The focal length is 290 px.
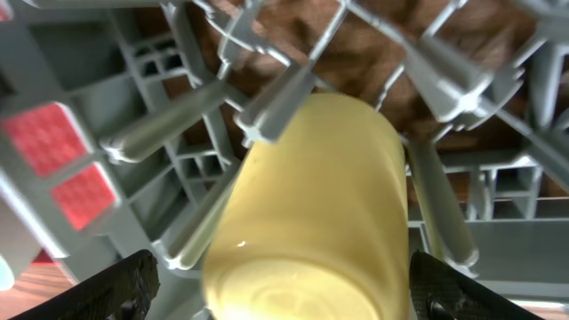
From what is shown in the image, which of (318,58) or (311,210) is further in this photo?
(318,58)

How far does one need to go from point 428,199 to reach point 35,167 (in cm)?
16.2

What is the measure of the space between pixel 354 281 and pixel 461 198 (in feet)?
0.412

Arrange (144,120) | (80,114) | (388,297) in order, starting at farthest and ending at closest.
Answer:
1. (80,114)
2. (144,120)
3. (388,297)

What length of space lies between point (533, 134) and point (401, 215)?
0.301 feet

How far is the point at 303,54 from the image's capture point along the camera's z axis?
0.154 meters

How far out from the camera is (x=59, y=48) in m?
0.133

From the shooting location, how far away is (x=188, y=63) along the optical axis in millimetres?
158

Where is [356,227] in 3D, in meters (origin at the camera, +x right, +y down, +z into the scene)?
(0.021, 0.019, 0.079)

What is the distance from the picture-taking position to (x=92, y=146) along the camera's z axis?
14.4cm

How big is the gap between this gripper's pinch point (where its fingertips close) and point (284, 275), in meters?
0.021

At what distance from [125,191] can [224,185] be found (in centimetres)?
5.5

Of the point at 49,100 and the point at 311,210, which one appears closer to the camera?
the point at 311,210

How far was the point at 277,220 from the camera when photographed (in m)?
0.078

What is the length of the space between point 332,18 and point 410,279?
0.120 metres

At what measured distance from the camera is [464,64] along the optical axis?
79 millimetres

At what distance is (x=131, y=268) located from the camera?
8.0 centimetres

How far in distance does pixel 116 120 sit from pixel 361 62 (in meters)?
0.137

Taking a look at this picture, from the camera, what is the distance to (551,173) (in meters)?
0.126

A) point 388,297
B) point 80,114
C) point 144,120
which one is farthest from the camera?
point 80,114

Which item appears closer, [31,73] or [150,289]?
[150,289]

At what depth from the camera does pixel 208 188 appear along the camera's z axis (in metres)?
0.203

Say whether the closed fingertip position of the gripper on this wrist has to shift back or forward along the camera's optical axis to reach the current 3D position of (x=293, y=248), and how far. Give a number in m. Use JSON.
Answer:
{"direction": "back", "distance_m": 0.022}

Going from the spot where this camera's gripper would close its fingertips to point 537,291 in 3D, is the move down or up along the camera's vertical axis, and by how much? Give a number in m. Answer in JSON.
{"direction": "down", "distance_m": 0.021}

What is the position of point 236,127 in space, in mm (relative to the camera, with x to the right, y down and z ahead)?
(-28, -20, 179)

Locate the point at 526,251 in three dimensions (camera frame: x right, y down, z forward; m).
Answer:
(0.119, 0.045, 0.139)

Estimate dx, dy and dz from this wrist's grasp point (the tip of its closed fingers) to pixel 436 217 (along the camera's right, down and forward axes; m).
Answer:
(0.056, -0.014, 0.010)
